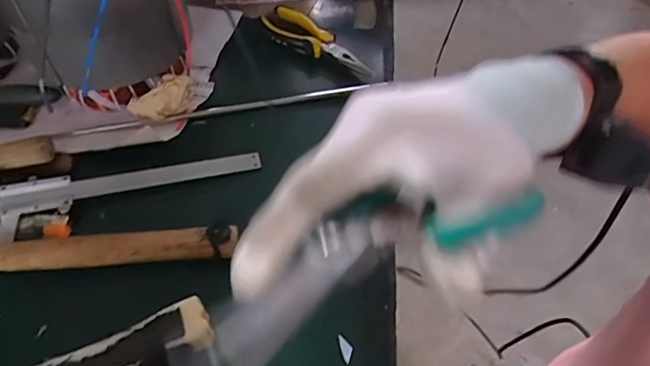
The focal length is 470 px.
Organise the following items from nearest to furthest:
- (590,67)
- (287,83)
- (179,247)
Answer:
(590,67) < (179,247) < (287,83)

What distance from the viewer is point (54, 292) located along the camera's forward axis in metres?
0.365

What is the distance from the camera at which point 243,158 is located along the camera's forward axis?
44.0cm

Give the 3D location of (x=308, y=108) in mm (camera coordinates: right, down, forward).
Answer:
(-17, -76, 475)

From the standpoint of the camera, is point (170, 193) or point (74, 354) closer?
point (74, 354)

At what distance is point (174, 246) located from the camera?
374 mm

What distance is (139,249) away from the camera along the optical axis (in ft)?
1.214

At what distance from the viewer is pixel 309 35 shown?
53.0 centimetres

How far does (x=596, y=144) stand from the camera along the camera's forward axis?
0.870ft

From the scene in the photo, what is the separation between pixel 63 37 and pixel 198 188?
0.172m

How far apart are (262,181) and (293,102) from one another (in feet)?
0.303

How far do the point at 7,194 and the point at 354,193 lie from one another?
0.339 meters

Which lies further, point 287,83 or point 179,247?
point 287,83

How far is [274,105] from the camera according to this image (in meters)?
0.475

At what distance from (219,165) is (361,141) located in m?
0.275

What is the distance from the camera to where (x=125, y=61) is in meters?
0.442

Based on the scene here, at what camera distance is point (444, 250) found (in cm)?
16.1

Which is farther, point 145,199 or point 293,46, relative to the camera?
point 293,46

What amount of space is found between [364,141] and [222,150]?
0.297 m

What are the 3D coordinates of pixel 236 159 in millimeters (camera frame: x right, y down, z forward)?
(-82, -22, 437)

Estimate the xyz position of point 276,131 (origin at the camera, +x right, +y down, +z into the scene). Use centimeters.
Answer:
(-4.8, -5.1, 46.4)

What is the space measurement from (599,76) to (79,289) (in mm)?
388

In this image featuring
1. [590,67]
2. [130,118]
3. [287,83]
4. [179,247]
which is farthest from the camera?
[287,83]
